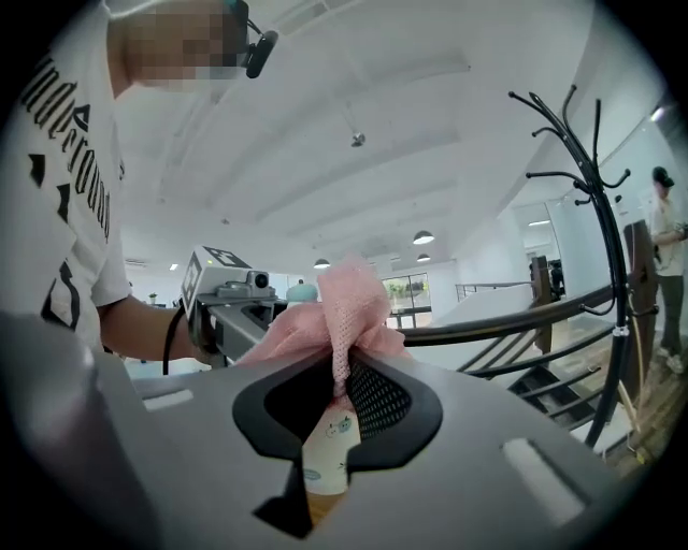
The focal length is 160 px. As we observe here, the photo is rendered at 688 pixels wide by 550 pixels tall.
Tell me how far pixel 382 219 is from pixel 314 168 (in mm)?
2772

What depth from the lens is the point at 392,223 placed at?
5.21 metres

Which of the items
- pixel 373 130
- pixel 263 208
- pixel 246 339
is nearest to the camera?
pixel 246 339

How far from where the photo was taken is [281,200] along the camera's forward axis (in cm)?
368.8

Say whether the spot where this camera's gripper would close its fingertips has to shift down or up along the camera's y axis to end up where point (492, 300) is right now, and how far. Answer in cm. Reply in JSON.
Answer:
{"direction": "down", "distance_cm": 31.5}

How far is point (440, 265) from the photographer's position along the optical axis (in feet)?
21.26

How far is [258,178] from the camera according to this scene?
284.8 centimetres

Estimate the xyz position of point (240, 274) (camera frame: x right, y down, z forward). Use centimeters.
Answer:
(-12.2, 0.6, 16.9)

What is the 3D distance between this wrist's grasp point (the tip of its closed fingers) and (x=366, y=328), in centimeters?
2.5

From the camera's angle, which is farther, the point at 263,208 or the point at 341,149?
the point at 263,208

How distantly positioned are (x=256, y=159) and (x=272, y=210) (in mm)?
1692

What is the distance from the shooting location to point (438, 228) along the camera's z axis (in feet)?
17.62

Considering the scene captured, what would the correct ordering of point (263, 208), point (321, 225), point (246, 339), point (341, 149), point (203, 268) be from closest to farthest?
1. point (246, 339)
2. point (203, 268)
3. point (341, 149)
4. point (263, 208)
5. point (321, 225)

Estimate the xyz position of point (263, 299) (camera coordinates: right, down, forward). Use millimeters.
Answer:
(-96, 35, 178)

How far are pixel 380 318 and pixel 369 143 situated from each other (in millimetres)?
3239

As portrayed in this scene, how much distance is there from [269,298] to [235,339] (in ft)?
0.29

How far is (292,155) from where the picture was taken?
8.091ft

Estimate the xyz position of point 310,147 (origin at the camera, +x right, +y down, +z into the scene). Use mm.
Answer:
(-605, -2087, 2373)

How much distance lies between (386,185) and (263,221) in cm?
353.5

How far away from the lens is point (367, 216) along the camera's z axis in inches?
187.02

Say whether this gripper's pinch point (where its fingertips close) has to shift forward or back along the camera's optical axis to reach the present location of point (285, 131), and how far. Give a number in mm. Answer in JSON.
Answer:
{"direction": "forward", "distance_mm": 1869}

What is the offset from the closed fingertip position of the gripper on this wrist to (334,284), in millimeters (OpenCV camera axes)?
(-1, -43, 9)

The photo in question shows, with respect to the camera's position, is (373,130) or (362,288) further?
(373,130)

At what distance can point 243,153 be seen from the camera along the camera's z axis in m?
2.16

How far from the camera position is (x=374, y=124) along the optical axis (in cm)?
202.8

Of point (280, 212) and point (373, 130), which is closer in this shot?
point (373, 130)

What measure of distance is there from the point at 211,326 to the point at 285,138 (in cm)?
303.2
